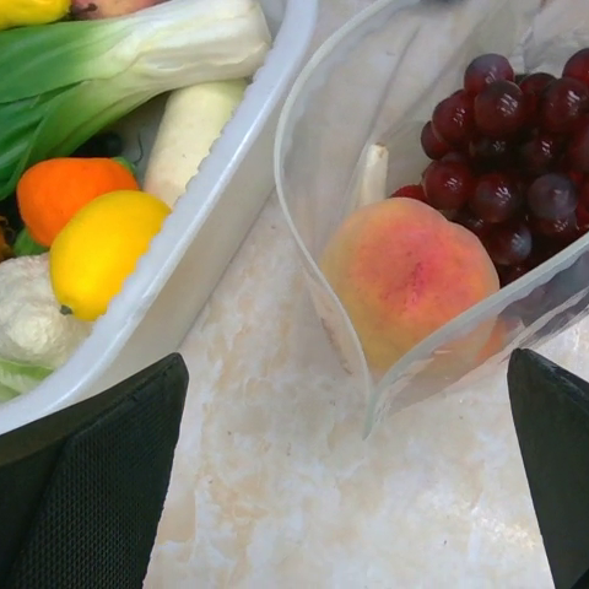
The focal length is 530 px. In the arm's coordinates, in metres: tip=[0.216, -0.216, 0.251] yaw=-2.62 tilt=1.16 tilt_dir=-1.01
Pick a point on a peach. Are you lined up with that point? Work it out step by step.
Peach: pixel (405, 263)
Where the gripper would land if it went straight down: (378, 417)
Gap right in the picture ~ 0.016 m
Gap up in the picture ~ 0.045 m
Picture right, in the arm's axes = (cos(yaw), sin(yaw)) = (cos(-2.62), sin(-2.62)) = (-0.867, -0.498)
Picture up, in the arm's axes = (-sin(yaw), cos(yaw)) = (0.498, -0.867)
Move = gap right * picture right + gap up * picture up = 0.016 * (-0.867, -0.498) + 0.045 * (0.498, -0.867) = (0.009, -0.047) m
New position = tip + move = (0.216, -0.216) + (0.009, -0.047) = (0.225, -0.263) m
Distance to move = sqrt(0.009**2 + (-0.047)**2) = 0.048 m
Lined up (within 0.02 m)? 0.048 >= 0.02, so no
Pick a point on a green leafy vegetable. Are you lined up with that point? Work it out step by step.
Green leafy vegetable: pixel (44, 82)
Where the gripper would land if it went straight down: (378, 417)
Gap right in the picture ~ -0.202 m
Gap up in the picture ~ 0.196 m
Picture right, in the arm's axes = (cos(yaw), sin(yaw)) = (cos(-2.62), sin(-2.62)) = (-0.867, -0.498)
Picture up, in the arm's axes = (-sin(yaw), cos(yaw)) = (0.498, -0.867)
Move = gap right * picture right + gap up * picture up = -0.202 * (-0.867, -0.498) + 0.196 * (0.498, -0.867) = (0.273, -0.069) m
New position = tip + move = (0.216, -0.216) + (0.273, -0.069) = (0.489, -0.285) m
Distance to move = sqrt(0.273**2 + (-0.069)**2) = 0.282 m
Lined up (within 0.02 m)? 0.282 >= 0.02, so no
